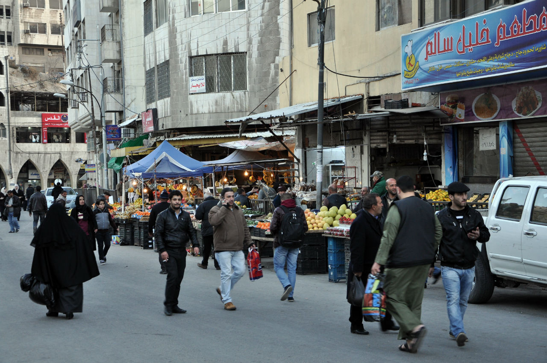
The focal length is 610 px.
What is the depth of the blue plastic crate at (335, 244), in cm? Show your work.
Endpoints: (327, 244), (344, 244)
Actual size ~ 32.3 cm
Apparent size = 344 - 327 = 17 px
Distance = focal length * actual size / apparent size = 610 * 32.3 / 17 = 1159.0 cm
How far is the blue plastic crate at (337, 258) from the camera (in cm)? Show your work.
Endpoints: (327, 257), (345, 257)
Actual size ~ 33.2 cm
Apparent size = 345 - 327 = 18 px
Distance = focal length * actual size / apparent size = 610 * 33.2 / 18 = 1125.1 cm
